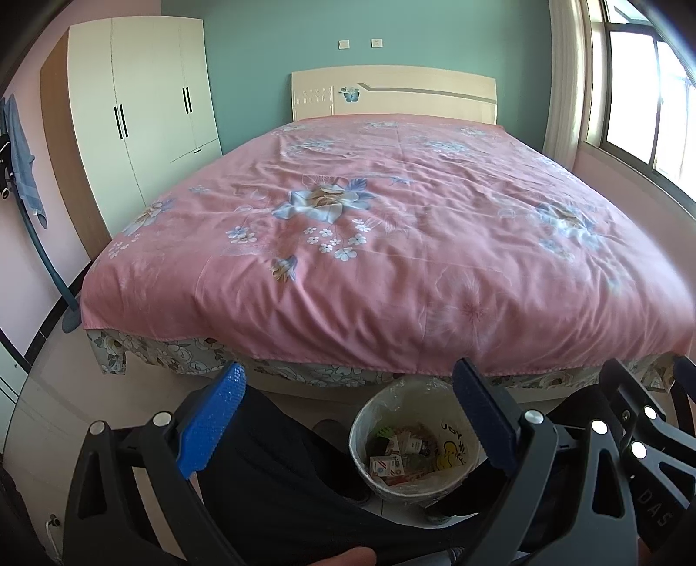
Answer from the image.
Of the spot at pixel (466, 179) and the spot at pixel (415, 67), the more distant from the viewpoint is the spot at pixel (415, 67).
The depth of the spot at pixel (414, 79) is 162 cm.
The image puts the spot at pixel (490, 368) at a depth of 37 cm.
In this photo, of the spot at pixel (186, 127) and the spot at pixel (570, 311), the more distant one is the spot at pixel (186, 127).
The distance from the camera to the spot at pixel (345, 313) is 36 cm.
